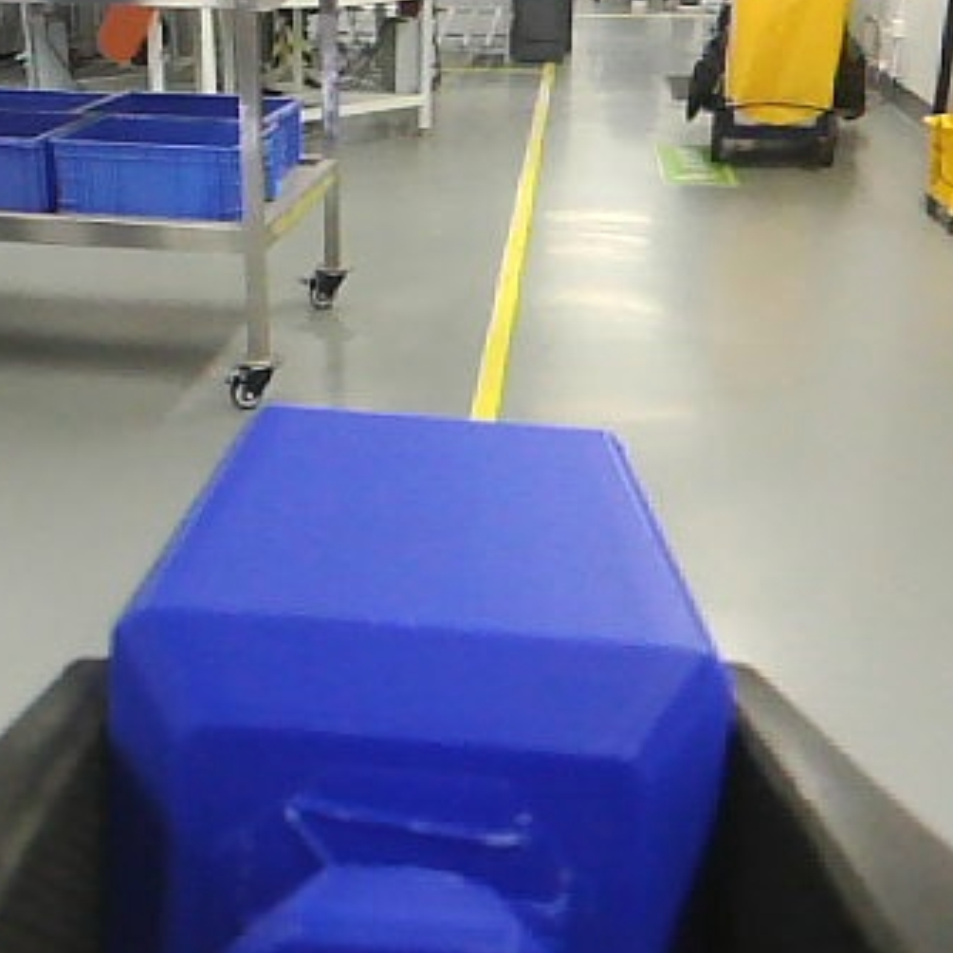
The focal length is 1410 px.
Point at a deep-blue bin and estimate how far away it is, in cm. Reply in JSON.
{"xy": [413, 650], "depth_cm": 12.7}
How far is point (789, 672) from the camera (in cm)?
204.0
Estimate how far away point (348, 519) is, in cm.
13.0
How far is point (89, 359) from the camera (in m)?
3.221
